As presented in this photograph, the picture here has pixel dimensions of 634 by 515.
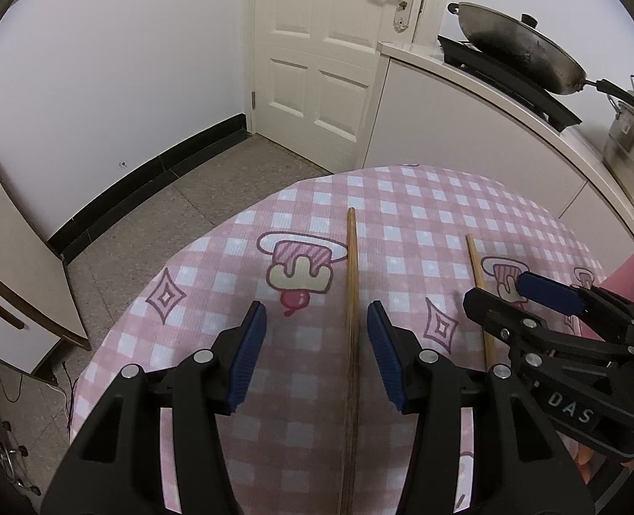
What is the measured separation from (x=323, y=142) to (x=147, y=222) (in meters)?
0.915

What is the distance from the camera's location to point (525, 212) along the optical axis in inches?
7.75

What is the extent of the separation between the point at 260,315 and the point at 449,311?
105 mm

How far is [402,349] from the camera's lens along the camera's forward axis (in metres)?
0.082

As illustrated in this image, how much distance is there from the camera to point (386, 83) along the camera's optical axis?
1.144ft

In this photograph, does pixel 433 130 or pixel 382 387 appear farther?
pixel 433 130

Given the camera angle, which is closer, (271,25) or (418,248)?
(418,248)

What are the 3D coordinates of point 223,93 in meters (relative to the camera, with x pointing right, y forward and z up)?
(-0.514, 1.143, 0.891)

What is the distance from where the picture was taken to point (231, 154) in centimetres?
128.8

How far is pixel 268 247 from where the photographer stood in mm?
148

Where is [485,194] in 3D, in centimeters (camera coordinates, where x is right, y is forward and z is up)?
(15.8, 19.9, 5.6)

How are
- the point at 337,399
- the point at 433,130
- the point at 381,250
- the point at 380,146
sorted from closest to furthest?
the point at 337,399 < the point at 381,250 < the point at 433,130 < the point at 380,146

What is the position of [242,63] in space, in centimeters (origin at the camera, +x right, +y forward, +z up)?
(-41.0, 107.1, 104.8)

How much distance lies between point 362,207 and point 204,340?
0.128m

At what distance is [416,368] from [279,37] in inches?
51.36

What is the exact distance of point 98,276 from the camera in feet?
2.688

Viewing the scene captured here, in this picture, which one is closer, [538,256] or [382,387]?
[382,387]

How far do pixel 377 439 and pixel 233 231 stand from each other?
139 millimetres

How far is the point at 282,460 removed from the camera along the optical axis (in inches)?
3.42

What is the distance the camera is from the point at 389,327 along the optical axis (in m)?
0.095

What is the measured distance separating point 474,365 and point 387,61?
427 mm

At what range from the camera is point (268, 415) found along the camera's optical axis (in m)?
0.098

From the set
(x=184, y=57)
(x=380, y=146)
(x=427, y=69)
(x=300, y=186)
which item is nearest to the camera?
(x=300, y=186)
